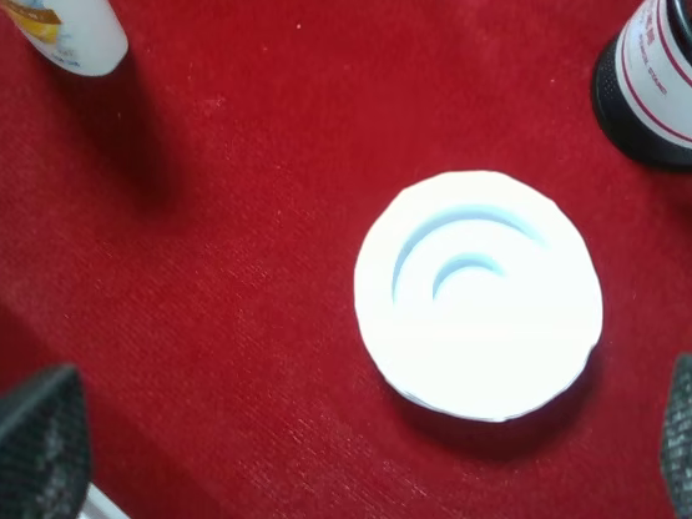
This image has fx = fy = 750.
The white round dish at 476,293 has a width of 10.4 cm.
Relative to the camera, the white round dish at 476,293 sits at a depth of 33.2 cm.
